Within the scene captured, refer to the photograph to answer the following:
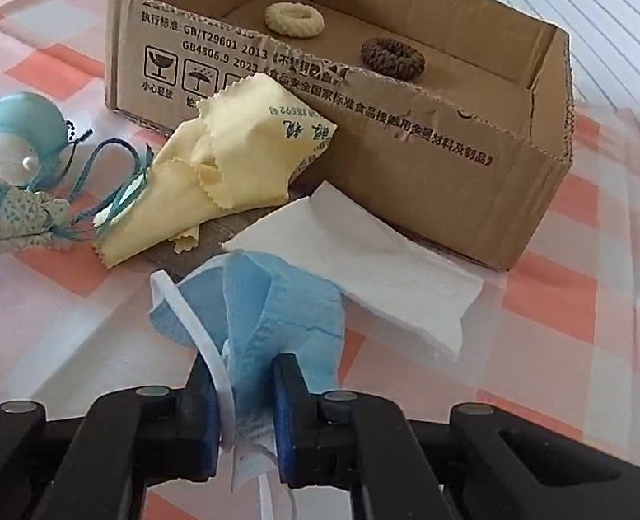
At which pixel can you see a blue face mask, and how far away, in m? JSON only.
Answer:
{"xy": [268, 309], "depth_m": 0.128}

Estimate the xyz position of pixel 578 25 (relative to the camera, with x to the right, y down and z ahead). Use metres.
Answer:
(0.329, -0.283, 0.679)

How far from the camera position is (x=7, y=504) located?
0.211 ft

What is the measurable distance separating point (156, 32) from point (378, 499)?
0.29 m

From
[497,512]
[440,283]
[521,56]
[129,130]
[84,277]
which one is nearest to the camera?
[497,512]

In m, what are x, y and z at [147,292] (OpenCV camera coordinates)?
(-0.075, 0.014, 0.260)

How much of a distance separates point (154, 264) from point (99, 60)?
0.20 meters

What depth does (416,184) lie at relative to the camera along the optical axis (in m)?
0.31

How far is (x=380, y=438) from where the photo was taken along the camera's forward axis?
8.4 cm

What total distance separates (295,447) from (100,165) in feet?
0.86

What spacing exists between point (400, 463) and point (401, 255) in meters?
0.23

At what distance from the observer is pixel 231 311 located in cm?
12.6

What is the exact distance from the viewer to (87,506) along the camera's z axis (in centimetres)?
6.1

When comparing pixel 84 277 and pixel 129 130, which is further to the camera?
pixel 129 130

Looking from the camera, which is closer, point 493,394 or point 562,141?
point 493,394

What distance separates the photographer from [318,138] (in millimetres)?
289

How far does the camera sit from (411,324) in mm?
257

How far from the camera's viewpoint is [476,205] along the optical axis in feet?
0.99
